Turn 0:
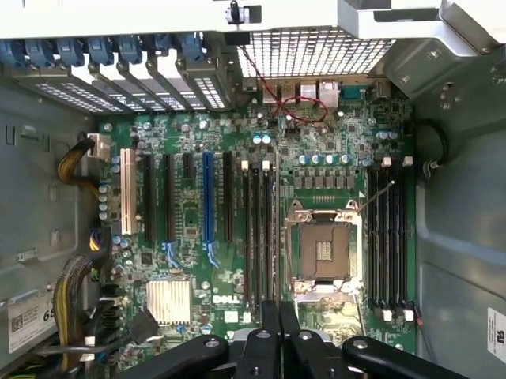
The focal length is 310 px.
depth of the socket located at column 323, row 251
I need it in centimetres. 31.5 cm
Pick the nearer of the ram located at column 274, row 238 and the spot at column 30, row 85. the spot at column 30, row 85
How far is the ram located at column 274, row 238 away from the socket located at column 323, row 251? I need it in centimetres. 5.1 cm
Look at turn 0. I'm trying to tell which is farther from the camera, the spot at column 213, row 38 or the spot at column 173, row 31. the spot at column 213, row 38
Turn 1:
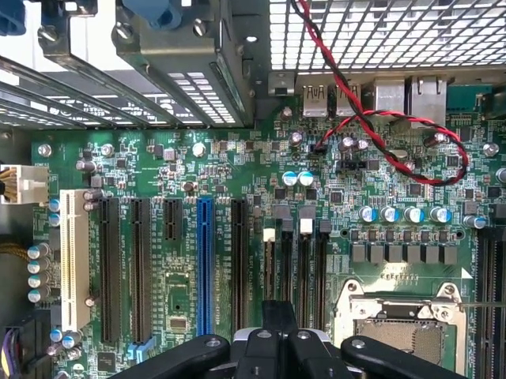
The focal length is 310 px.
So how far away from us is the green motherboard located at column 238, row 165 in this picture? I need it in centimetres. 19.1 cm
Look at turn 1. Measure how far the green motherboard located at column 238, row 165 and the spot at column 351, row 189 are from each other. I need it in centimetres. 6.9 cm
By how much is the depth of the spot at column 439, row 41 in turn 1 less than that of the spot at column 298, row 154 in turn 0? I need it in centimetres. 19.8 cm
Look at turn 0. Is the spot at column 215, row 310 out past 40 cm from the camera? no
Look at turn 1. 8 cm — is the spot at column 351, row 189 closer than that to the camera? no
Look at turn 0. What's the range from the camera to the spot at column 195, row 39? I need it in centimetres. 19.4 cm
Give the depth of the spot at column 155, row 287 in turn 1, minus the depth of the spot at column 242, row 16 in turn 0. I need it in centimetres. 3.1 cm
